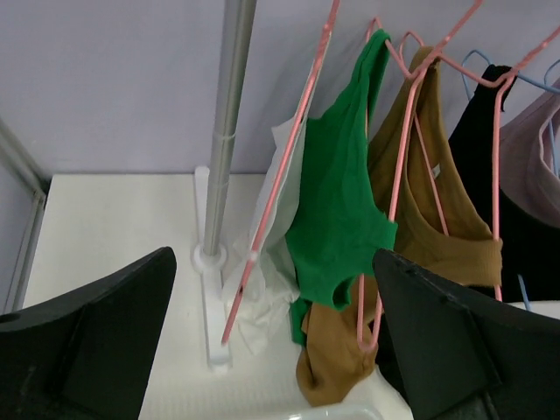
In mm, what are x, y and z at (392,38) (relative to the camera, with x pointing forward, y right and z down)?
(458, 150, -236)

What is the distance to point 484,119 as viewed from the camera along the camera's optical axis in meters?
0.40

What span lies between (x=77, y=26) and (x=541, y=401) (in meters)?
0.51

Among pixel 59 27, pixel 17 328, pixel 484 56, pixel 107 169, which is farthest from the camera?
pixel 107 169

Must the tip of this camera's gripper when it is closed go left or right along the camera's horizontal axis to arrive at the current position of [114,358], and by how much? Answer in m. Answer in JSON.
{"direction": "left", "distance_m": 0.045}

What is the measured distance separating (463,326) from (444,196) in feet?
1.01

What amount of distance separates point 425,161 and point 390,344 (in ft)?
0.97

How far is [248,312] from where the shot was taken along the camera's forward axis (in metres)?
0.57

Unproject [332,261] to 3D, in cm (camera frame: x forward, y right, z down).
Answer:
(38.4, 5.8, 5.4)

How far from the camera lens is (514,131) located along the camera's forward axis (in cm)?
52.8

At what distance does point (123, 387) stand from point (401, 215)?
368 millimetres

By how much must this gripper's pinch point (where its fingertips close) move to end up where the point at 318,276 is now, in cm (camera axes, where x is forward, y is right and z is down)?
(26.9, 4.7, 5.9)

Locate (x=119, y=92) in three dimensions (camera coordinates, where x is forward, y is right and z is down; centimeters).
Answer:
(48.8, -23.4, -17.5)

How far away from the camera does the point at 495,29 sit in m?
0.47

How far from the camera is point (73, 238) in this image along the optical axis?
58.0 centimetres

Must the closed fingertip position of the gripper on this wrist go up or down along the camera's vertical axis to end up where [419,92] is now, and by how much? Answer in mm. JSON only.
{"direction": "up", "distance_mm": 162}

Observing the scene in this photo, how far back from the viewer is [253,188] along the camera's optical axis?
69.1 cm

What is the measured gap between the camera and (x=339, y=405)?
0.43 meters

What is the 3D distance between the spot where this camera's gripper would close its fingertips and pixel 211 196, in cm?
26.7

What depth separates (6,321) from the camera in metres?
0.07

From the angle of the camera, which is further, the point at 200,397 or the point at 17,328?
the point at 200,397

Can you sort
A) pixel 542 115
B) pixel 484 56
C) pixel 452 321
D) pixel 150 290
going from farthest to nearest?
1. pixel 484 56
2. pixel 542 115
3. pixel 150 290
4. pixel 452 321

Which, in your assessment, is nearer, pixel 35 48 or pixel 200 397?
pixel 35 48

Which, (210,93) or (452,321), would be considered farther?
(210,93)

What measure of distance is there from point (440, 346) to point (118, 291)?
0.296 feet

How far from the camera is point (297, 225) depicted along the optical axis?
55.9 cm

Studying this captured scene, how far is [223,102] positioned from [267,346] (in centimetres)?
41.2
